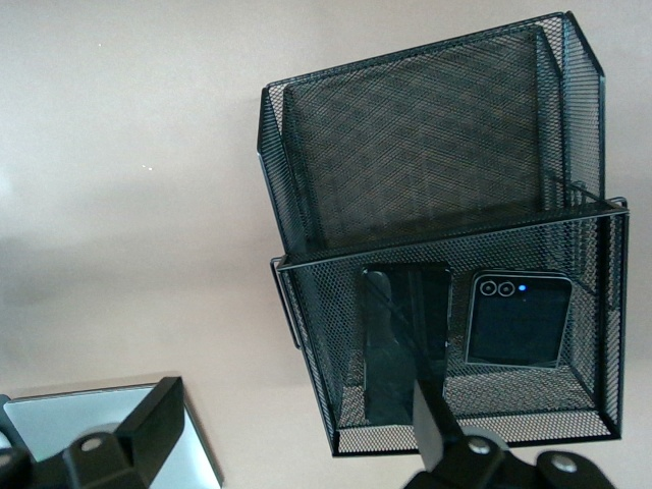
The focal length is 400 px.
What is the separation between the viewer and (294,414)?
0.552m

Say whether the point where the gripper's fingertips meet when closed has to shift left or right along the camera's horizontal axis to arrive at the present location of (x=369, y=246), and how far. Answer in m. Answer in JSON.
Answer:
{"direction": "right", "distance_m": 0.041}

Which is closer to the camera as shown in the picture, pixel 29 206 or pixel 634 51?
pixel 634 51

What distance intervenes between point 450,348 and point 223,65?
352mm

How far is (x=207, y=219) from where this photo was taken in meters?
0.465

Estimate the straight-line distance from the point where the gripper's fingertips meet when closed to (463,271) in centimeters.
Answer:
19.3

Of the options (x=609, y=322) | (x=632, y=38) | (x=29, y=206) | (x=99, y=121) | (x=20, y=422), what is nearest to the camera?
(x=609, y=322)

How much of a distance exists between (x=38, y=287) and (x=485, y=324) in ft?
1.861

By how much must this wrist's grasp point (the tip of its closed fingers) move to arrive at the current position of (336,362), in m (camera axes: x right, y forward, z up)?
(0.020, 0.262, -0.066)

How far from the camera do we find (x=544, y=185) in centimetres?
40.1

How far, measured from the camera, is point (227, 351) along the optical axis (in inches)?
20.82

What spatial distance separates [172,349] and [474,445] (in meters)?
0.512

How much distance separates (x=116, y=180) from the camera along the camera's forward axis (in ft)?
1.520

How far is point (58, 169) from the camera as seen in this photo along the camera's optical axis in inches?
18.44

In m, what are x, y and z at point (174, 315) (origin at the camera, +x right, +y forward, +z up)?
(-0.203, 0.519, -0.091)

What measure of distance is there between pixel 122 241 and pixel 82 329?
0.534 ft

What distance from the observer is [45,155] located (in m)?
0.464

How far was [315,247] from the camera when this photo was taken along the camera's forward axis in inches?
16.01

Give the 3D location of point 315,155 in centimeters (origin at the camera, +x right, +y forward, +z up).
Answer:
(-1.4, 42.3, 9.7)

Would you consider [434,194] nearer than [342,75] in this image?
No

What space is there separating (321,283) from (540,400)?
231 mm

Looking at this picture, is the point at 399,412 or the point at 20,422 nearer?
the point at 399,412

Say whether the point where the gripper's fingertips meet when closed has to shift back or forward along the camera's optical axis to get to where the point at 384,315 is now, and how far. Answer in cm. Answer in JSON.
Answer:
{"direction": "forward", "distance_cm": 16.1}

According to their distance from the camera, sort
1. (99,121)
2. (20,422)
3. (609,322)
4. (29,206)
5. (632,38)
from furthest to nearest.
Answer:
1. (20,422)
2. (29,206)
3. (99,121)
4. (632,38)
5. (609,322)

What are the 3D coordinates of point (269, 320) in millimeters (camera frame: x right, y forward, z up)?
(-75, 502, -94)

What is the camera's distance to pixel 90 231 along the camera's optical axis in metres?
0.492

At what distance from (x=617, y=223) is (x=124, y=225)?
1.637 ft
